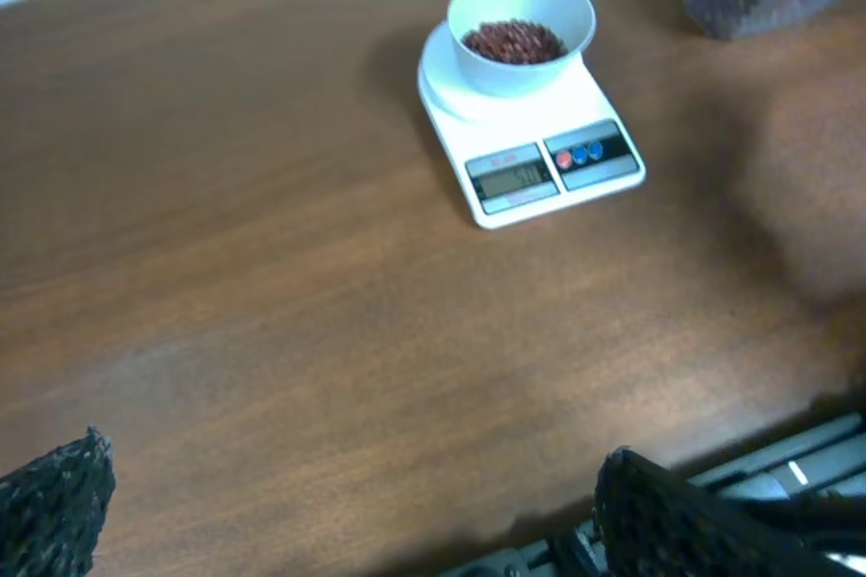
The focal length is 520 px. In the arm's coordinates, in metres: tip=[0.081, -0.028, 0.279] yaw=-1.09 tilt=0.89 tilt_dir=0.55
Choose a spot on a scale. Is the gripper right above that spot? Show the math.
Scale: at (539, 145)
Where the gripper would land: (395, 515)
Gap right in the image ≈ 0.131 m
Gap up in the image ≈ 0.296 m
Image right, in the arm's axes = (cos(yaw), sin(yaw)) = (cos(-1.09), sin(-1.09)) = (0.462, -0.887)
Image up, in the arm's axes = (-sin(yaw), cos(yaw)) = (0.887, 0.462)
Move = gap right * image right + gap up * image up = 0.131 * (0.462, -0.887) + 0.296 * (0.887, 0.462) = (0.323, 0.021) m
New position = tip + move = (0.081, -0.028) + (0.323, 0.021) = (0.404, -0.007) m
Length of the move = sqrt(0.323^2 + 0.021^2) = 0.324 m
Lined up (within 0.02 m)? 0.324 >= 0.02, so no
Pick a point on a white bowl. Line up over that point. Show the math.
White bowl: at (499, 79)
Where the gripper would land: (395, 515)
Gap right in the image ≈ 0.092 m
Gap up in the image ≈ 0.328 m
Image right, in the arm's axes = (cos(yaw), sin(yaw)) = (cos(-1.09), sin(-1.09)) = (0.462, -0.887)
Image up, in the arm's axes = (-sin(yaw), cos(yaw)) = (0.887, 0.462)
Move = gap right * image right + gap up * image up = 0.092 * (0.462, -0.887) + 0.328 * (0.887, 0.462) = (0.333, 0.070) m
New position = tip + move = (0.081, -0.028) + (0.333, 0.070) = (0.414, 0.042) m
Length of the move = sqrt(0.333^2 + 0.070^2) = 0.340 m
Lined up already (within 0.02 m)? 0.340 >= 0.02, so no
